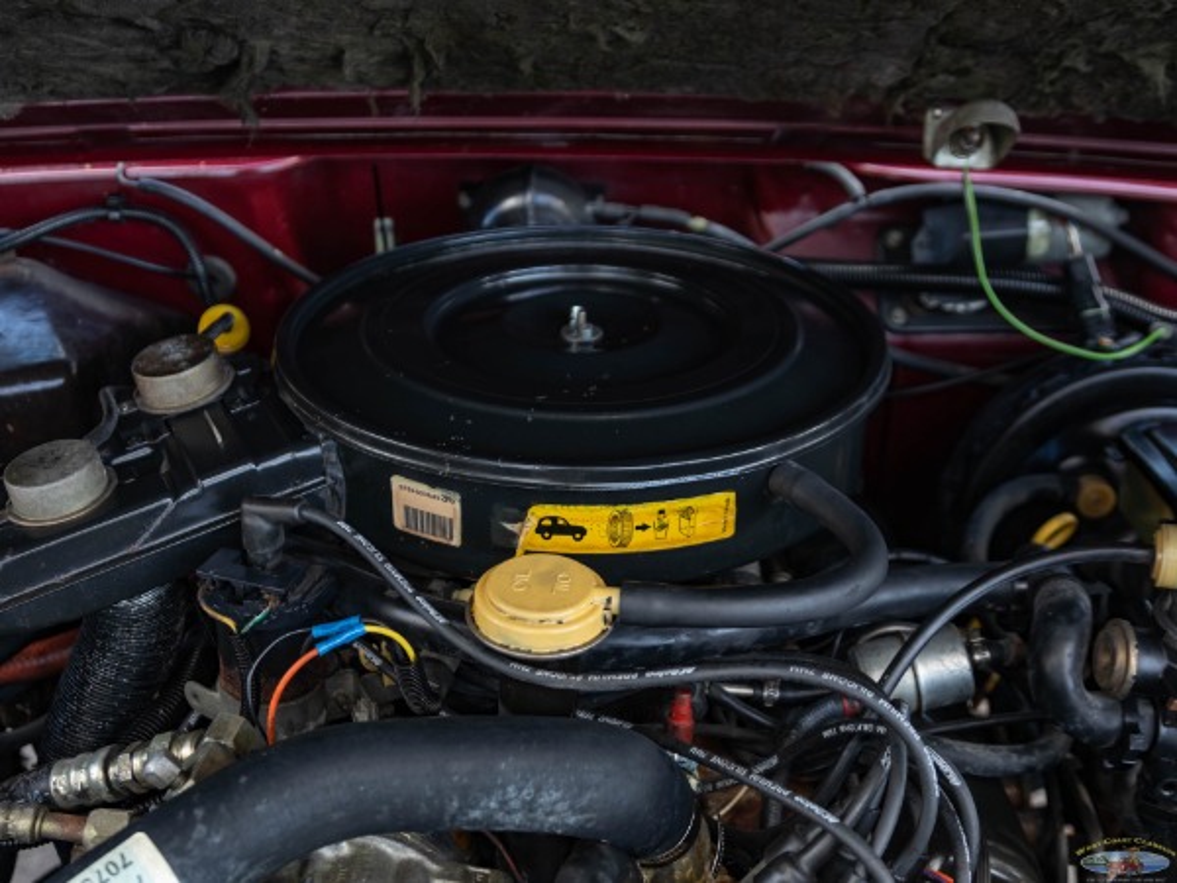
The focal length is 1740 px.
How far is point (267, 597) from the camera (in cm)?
98.1
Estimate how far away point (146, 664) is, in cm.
104.8
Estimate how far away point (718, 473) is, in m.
0.972
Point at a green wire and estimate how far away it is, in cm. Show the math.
Position in the image: (1023, 324)
Endpoints: (966, 210), (1117, 360)
Apparent size = √((1117 − 966)² + (360 − 210)²) = 213 px
Actual size ≈ 14.9 cm
Depth = focal length × actual size / apparent size = 1740 × 14.9 / 213 = 121.7 cm
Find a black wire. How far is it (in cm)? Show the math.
Position in the image: (991, 587)
Endpoints: (879, 679), (1138, 546)
Apparent size = √((1138 − 879)² + (679 − 546)²) = 291 px
Actual size ≈ 17.1 cm
Depth = focal length × actual size / apparent size = 1740 × 17.1 / 291 = 102.2 cm
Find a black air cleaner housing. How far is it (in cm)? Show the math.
Position in the image: (583, 399)
Endpoints: (283, 393), (871, 399)
Apparent size = √((871 − 283)² + (399 − 393)²) = 588 px
Actual size ≈ 35.5 cm
Depth = focal length × actual size / apparent size = 1740 × 35.5 / 588 = 105.1 cm
